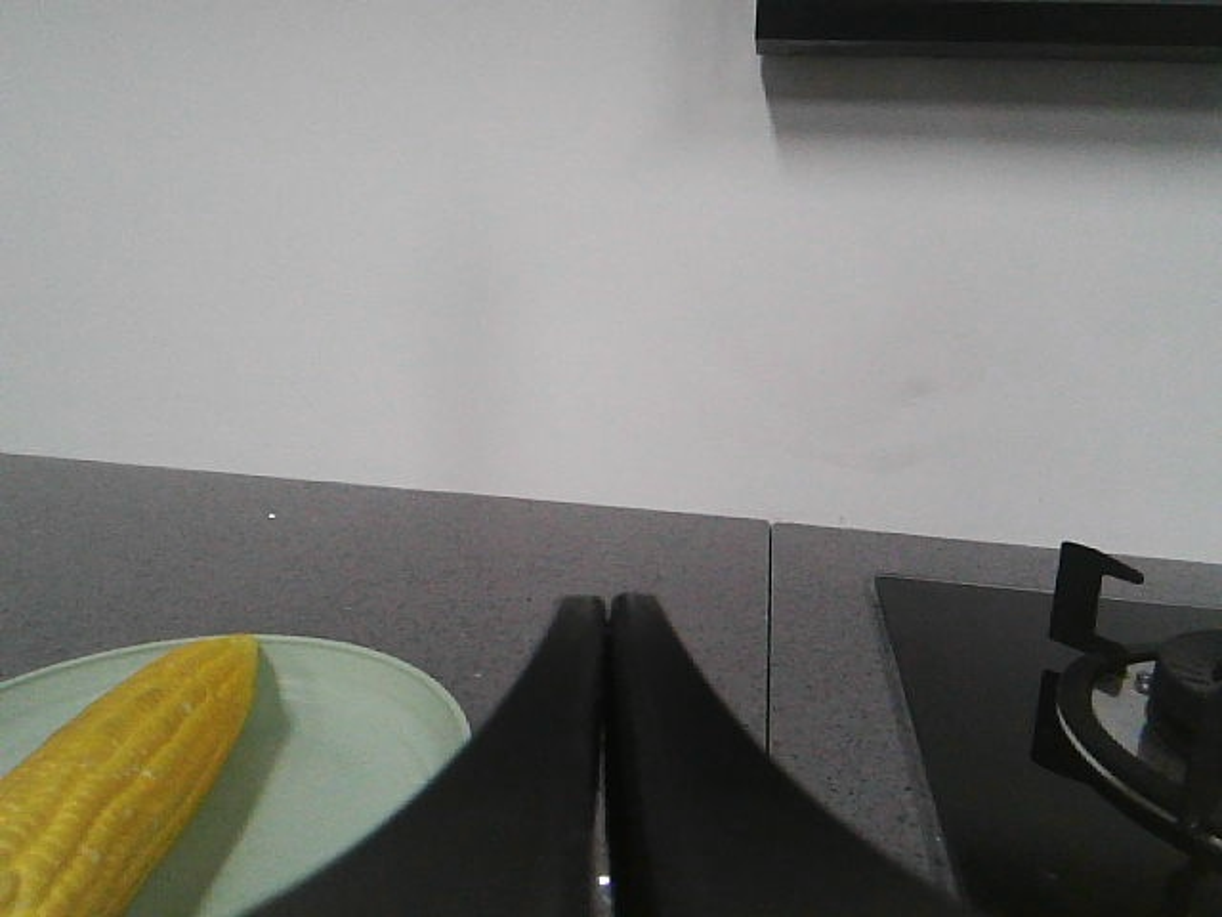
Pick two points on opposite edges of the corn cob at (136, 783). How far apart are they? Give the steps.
Physical size ≈ 4.6 cm
Opposite edges: (61, 729), (188, 821)
Apparent size = √((188 - 61)² + (821 - 729)²) = 157 px
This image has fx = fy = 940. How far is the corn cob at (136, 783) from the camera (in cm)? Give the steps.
Depth = focal length · physical size / apparent size = 940 · 4.6 / 157 = 27.5 cm
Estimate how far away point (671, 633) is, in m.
0.105
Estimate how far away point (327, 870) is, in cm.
6.2
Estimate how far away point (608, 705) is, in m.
0.095
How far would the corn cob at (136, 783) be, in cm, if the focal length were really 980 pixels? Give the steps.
Depth = focal length · physical size / apparent size = 980 · 4.6 / 157 = 28.7 cm
